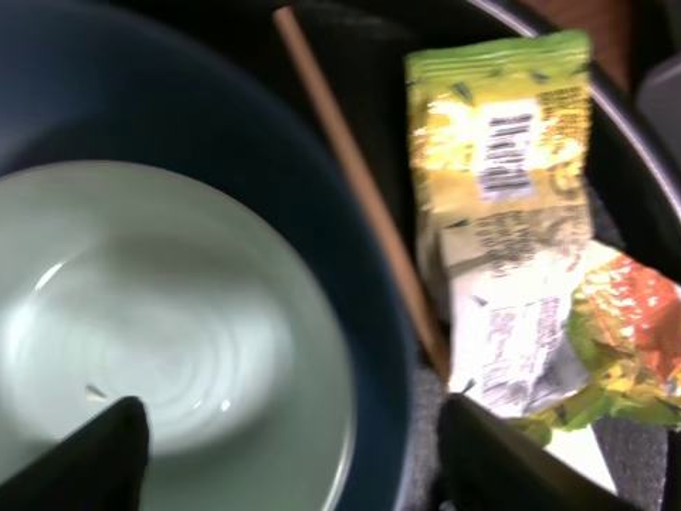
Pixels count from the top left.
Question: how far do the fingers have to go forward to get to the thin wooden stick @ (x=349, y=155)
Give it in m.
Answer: 0.080 metres

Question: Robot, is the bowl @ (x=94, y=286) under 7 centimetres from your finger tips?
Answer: no

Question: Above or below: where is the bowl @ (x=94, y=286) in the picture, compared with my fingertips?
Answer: above

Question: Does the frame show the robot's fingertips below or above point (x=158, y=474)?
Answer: above

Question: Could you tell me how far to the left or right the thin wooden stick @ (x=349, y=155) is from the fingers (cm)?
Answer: right by 1.9 centimetres

